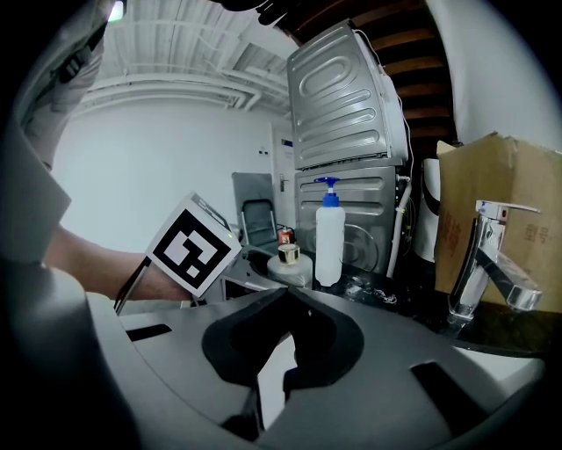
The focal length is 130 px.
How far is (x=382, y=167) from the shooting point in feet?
1.27

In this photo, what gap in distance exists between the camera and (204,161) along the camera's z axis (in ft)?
4.89

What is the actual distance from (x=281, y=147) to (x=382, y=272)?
2.47 m

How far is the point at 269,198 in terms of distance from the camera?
6.700ft

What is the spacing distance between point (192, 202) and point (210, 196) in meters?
1.81

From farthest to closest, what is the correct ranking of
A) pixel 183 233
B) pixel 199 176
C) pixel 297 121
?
1. pixel 199 176
2. pixel 297 121
3. pixel 183 233

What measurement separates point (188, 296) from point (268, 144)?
2.45 m

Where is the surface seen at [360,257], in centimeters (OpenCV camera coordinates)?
(31.9, 14.7, 51.9)

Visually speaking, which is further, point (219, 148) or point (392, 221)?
point (219, 148)

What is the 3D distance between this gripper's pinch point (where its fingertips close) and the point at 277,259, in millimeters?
79

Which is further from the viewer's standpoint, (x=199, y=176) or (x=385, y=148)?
(x=199, y=176)

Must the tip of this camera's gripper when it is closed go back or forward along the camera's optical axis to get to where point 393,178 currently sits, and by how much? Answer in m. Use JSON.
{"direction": "forward", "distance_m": 0.262}

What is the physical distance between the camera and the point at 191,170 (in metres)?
1.41

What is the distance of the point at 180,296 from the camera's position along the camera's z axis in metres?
0.11

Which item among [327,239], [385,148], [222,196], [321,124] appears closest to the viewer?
[327,239]

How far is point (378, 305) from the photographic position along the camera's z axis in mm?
170

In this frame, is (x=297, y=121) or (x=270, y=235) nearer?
(x=297, y=121)

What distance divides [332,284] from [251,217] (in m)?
1.74

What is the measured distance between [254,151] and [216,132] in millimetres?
641

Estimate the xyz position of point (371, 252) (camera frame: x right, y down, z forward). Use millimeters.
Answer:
(348, 117, 478)

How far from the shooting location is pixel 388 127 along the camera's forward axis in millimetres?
343

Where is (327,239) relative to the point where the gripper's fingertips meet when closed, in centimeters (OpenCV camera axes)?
(7.9, -2.6, 11.5)

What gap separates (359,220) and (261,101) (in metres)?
2.48

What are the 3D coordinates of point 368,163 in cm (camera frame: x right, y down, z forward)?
(30.5, -22.3, 42.2)

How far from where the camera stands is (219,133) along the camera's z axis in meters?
1.54

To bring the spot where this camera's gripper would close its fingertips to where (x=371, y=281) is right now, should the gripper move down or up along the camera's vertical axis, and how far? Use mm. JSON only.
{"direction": "down", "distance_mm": 64}

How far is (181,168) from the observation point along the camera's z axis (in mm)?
1322
